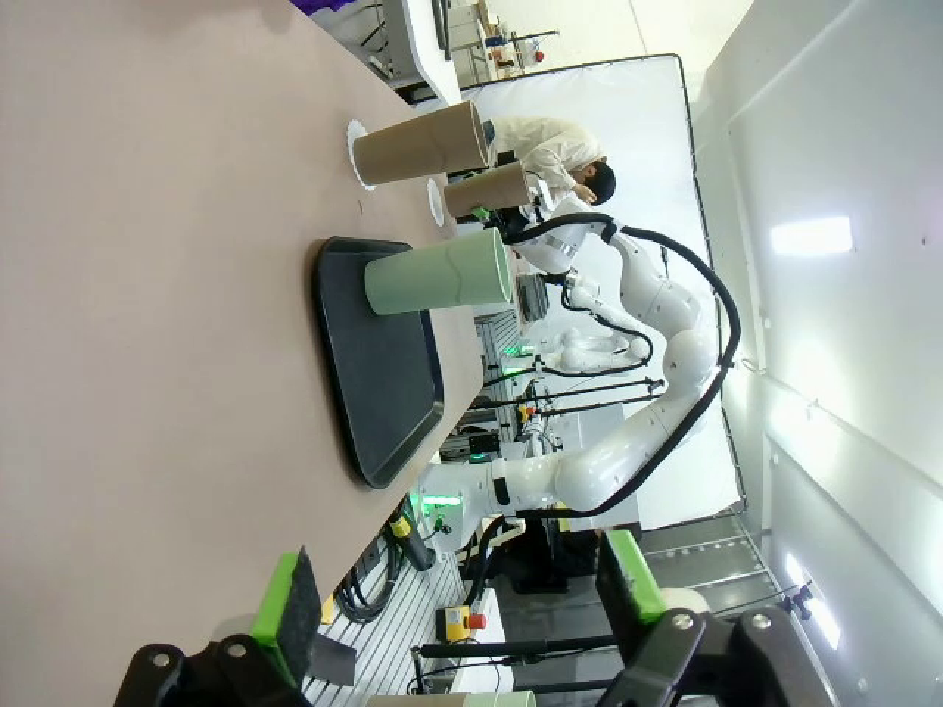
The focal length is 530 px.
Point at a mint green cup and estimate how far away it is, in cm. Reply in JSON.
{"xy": [460, 271], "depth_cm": 55.3}
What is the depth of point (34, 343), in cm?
18.7
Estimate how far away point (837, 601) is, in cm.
278.9
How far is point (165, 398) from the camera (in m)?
0.276
